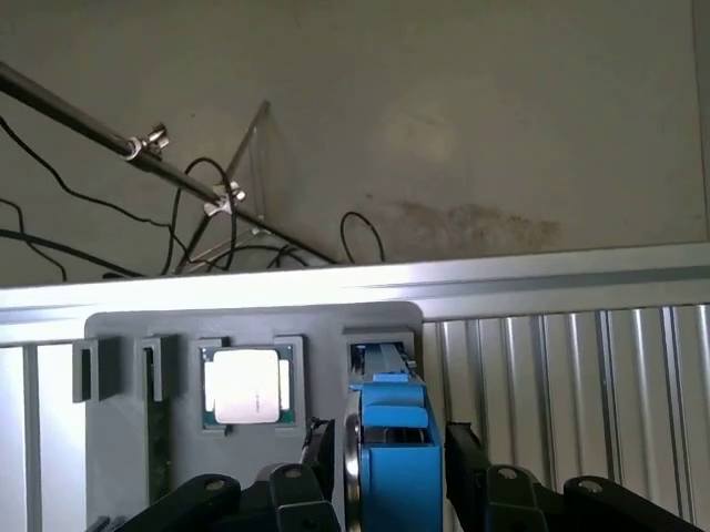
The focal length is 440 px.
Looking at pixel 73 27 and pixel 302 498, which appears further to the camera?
pixel 73 27

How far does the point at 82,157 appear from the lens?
3.817 feet

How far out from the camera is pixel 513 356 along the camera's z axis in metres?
0.27

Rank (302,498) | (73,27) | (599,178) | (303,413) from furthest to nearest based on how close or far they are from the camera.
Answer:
1. (73,27)
2. (599,178)
3. (303,413)
4. (302,498)

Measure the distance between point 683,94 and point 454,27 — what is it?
62.7cm

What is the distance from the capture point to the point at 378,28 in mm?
1168

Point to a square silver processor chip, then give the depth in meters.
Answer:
(246, 386), 0.251 meters

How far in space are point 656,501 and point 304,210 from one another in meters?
0.96

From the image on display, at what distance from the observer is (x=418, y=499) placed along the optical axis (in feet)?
0.36

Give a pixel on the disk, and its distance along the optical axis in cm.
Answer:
[394, 466], 11.3 cm

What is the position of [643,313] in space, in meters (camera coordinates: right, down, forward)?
(0.182, 0.026, 0.271)

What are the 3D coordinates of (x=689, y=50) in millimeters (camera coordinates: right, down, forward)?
(885, -583, 1142)

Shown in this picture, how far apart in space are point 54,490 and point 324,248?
877 mm

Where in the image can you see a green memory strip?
(159, 443)

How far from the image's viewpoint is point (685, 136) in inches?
44.15

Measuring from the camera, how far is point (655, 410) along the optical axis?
268mm

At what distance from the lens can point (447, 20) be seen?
46.02 inches

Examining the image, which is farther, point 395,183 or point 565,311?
point 395,183

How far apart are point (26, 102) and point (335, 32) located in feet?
3.30

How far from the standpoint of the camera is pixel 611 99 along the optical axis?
1.14 m
